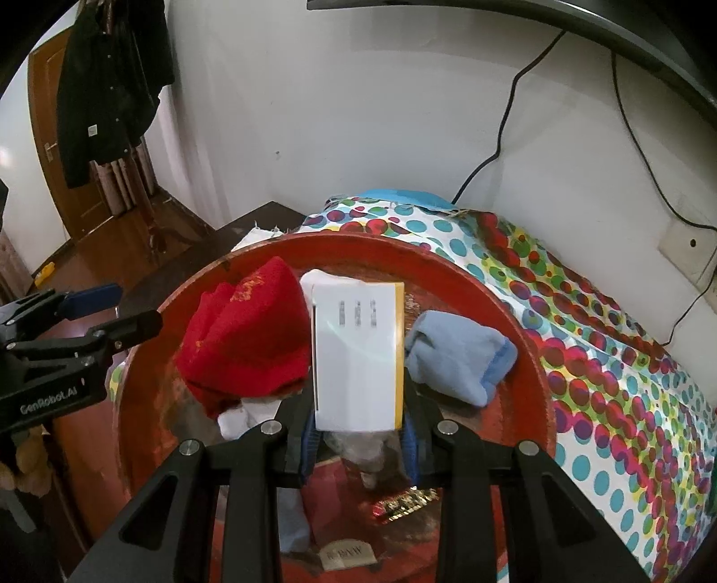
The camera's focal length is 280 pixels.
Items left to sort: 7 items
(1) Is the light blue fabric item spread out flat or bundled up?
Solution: It is bundled up.
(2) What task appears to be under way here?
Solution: The gripper seems to be picking up or putting down a small box at a round container of mixed items.
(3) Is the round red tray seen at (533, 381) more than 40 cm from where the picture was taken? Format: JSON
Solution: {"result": false}
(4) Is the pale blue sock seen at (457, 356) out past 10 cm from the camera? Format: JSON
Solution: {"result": true}
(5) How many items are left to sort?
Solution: 7 items
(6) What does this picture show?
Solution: A black gripper holds a white box with a yellow edge over a round red container of cloth items, beside a colourful dotted cover in a room with a white wall.
